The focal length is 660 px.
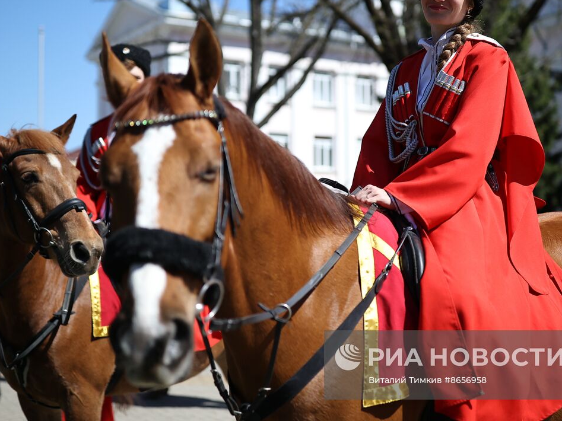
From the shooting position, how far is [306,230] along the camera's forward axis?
2314mm

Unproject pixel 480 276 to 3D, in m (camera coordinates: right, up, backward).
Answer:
(0.75, -0.25, -2.47)

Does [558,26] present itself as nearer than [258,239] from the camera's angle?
No

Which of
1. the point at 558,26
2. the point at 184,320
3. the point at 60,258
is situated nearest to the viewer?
the point at 184,320

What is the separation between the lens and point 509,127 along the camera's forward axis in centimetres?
270

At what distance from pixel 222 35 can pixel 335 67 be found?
1056 centimetres

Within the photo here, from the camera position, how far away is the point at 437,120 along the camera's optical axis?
8.98ft

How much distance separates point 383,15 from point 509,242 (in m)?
10.5

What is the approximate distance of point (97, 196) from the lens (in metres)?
5.05

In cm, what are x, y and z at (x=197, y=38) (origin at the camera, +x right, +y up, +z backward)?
(-24, 50, -192)

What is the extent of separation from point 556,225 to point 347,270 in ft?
5.49

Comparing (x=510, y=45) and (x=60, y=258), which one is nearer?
(x=60, y=258)

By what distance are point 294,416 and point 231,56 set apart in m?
34.4

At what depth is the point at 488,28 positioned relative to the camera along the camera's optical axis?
11.5 m

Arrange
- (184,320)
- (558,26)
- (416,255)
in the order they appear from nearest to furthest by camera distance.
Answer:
(184,320), (416,255), (558,26)

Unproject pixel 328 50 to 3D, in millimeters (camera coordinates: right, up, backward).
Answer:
(2762, 9346, -38293)

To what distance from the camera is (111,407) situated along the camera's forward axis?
6160 mm

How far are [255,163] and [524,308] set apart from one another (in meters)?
1.25

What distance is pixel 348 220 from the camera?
2492 millimetres

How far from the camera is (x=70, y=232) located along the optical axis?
13.0 ft

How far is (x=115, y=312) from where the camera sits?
4488mm

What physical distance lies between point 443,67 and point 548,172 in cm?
2463

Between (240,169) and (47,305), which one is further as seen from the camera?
(47,305)
